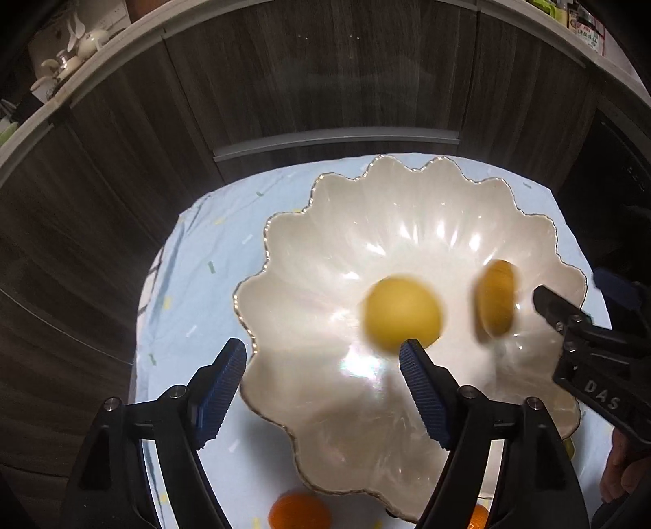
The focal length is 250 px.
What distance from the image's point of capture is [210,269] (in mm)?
248

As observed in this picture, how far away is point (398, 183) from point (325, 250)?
94 mm

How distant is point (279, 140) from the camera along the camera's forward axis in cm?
48.3

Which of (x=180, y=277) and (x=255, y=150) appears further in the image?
(x=255, y=150)

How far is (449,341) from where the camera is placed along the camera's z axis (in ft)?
0.60

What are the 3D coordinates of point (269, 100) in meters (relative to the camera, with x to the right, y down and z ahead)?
(-0.105, -0.350, 0.399)

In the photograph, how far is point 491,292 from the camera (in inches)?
6.44

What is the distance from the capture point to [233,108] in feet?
1.33

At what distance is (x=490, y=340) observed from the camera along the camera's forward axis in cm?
17.8

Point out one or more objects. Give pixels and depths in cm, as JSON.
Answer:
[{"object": "bowl", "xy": [285, 326], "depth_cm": 17.8}]

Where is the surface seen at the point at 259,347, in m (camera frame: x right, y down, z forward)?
(-0.040, 0.044, 0.152)

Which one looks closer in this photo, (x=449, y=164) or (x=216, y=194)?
(x=449, y=164)

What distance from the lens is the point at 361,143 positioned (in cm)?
48.8

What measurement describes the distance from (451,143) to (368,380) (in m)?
0.55

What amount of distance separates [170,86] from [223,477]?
24.63 inches

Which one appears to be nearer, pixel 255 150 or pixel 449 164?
pixel 449 164

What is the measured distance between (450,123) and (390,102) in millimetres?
149

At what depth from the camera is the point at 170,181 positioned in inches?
21.57
